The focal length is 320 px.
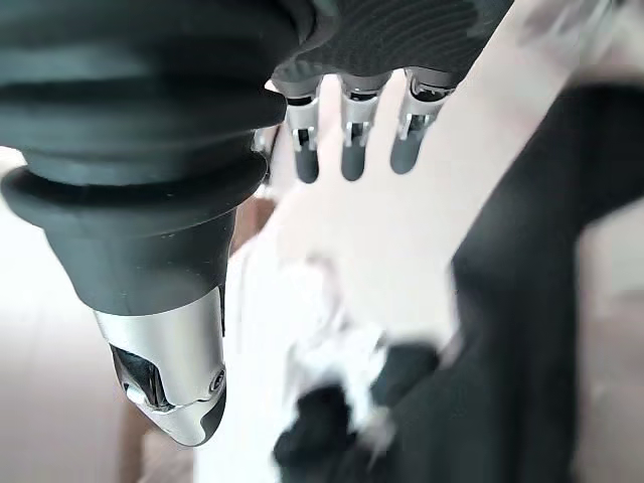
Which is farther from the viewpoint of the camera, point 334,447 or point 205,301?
point 334,447

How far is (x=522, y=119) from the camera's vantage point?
1.037 feet

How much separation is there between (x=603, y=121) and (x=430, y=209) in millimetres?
180

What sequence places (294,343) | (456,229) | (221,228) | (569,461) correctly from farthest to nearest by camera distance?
(294,343)
(456,229)
(569,461)
(221,228)

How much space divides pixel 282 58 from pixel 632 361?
31.0cm

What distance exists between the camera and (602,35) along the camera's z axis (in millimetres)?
358

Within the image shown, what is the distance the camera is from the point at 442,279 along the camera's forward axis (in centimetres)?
29.2

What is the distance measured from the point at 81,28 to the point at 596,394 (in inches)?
12.47

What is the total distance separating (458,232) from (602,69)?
0.263 metres

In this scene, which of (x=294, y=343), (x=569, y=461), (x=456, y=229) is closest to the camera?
(x=569, y=461)

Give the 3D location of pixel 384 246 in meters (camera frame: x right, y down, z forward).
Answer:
(0.086, -0.013, 0.355)

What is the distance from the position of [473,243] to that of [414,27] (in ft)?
0.801

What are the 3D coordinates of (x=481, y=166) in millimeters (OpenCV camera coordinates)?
(166, -88, 306)

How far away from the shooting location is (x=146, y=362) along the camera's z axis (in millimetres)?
79

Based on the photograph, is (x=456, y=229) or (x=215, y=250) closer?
(x=215, y=250)

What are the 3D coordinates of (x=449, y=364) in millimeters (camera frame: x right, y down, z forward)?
(119, 91, 268)

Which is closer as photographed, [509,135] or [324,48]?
[324,48]

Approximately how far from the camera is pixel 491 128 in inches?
12.55

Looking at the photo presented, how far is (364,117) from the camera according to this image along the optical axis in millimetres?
150

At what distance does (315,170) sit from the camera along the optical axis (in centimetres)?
17.6

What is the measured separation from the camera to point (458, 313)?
0.273 metres

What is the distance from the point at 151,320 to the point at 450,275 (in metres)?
0.271

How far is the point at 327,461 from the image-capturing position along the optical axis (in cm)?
35.9
